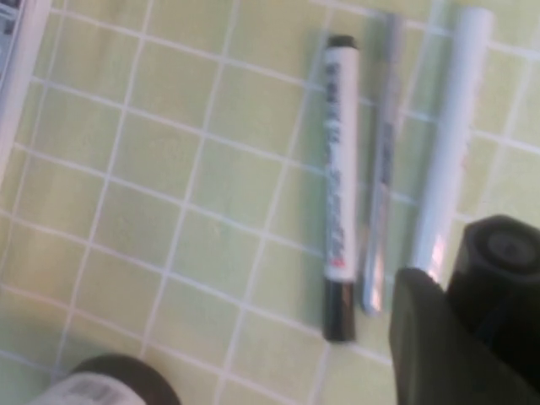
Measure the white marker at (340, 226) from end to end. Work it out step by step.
Actual size ≈ 14.9 cm
Endpoints: (340, 341), (342, 36)
Size in the image = √((342 − 340)² + (341 − 36)²) = 305 px
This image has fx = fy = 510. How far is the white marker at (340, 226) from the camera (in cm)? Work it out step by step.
Distance from the camera = focal length × actual size ÷ size in the image = 510 × 14.9 ÷ 305 = 24.9 cm
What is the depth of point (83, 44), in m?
0.285
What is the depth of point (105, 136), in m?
0.287
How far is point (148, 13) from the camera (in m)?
0.276
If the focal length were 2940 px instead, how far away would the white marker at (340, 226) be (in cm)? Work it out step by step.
Distance from the camera = focal length × actual size ÷ size in the image = 2940 × 14.9 ÷ 305 = 143.6 cm
